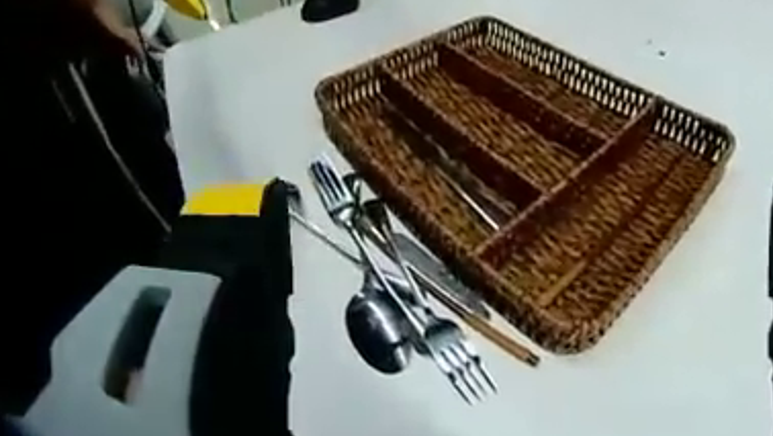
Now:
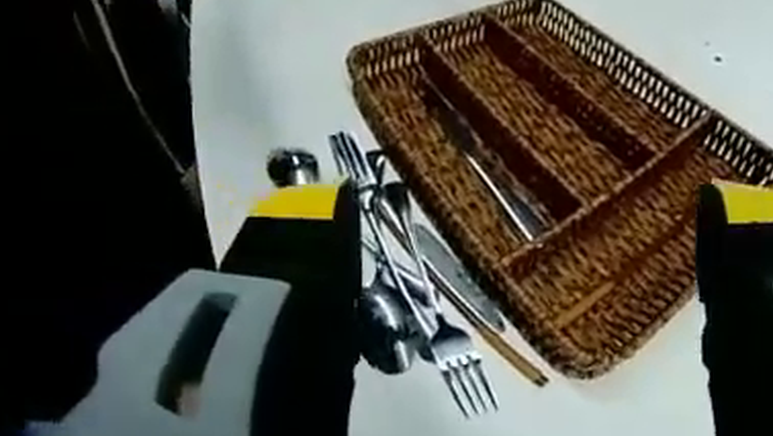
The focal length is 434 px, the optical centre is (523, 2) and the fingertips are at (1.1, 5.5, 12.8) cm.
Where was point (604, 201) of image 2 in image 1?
[562, 188]
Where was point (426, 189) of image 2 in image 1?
[399, 198]
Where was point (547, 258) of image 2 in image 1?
[520, 249]
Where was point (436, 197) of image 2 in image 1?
[409, 204]
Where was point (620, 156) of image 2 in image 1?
[576, 150]
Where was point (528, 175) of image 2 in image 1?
[492, 175]
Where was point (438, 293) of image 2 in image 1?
[424, 292]
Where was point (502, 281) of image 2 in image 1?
[479, 268]
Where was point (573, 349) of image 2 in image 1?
[555, 323]
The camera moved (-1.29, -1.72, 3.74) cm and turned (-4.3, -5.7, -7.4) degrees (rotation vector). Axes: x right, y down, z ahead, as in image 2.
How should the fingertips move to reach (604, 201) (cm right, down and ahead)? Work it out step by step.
Same point in image 1: (562, 188)
Lens distortion: too large to triangulate
Depth ≈ 28.2 cm
Right of the camera ≈ 5.8 cm
Down from the camera ≈ 14.2 cm
Offset = (right, down, depth) - fingertips = (5.8, 14.2, 28.2) - (1.1, 5.5, 12.8) = (4.7, 8.7, 15.4) cm
Is that point where the fingertips would close? no
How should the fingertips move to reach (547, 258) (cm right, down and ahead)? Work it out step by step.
Same point in image 1: (520, 249)
Lens distortion: too large to triangulate
Depth ≈ 27.3 cm
Right of the camera ≈ 1.7 cm
Down from the camera ≈ 18.6 cm
Offset = (right, down, depth) - fingertips = (1.7, 18.6, 27.3) - (1.1, 5.5, 12.8) = (0.6, 13.1, 14.5) cm
Is that point where the fingertips would close? no
